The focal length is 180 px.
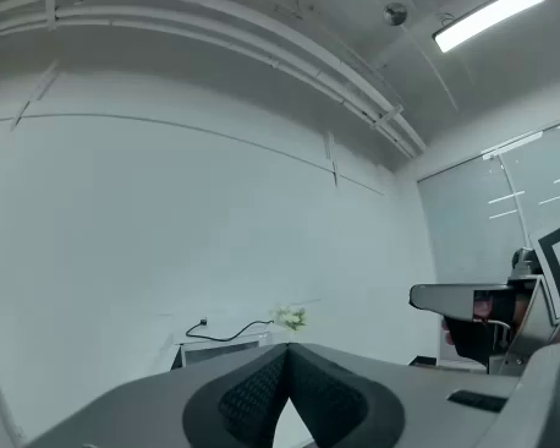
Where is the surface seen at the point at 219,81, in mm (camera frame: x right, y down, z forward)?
(-577, -1363, 1525)

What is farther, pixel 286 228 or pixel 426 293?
pixel 286 228

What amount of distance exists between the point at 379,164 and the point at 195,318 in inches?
113.50

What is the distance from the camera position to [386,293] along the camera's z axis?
1712mm

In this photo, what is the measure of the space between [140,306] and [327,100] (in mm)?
3025

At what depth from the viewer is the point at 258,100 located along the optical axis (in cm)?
167.2

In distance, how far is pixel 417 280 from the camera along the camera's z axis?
2.104 m

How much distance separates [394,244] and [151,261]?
96.12 inches

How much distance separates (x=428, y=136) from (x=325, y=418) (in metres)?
3.437

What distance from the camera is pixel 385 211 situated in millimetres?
2175

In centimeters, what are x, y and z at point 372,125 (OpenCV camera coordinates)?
(104.0, -116.2, 189.2)

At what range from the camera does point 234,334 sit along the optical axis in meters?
0.693

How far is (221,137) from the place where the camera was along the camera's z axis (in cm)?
133.3

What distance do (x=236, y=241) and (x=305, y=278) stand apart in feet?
1.804

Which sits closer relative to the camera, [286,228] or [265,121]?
[286,228]

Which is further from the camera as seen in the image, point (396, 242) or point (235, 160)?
point (396, 242)

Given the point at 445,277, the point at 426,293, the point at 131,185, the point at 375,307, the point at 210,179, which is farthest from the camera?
the point at 445,277

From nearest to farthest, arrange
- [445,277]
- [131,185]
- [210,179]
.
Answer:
1. [131,185]
2. [210,179]
3. [445,277]

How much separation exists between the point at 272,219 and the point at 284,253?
0.843 feet

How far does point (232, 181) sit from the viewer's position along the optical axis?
125.7cm

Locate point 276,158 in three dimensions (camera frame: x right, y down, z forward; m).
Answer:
(-0.028, -0.549, 1.522)

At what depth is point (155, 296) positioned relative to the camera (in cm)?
82.0

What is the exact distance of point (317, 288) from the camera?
1295 mm
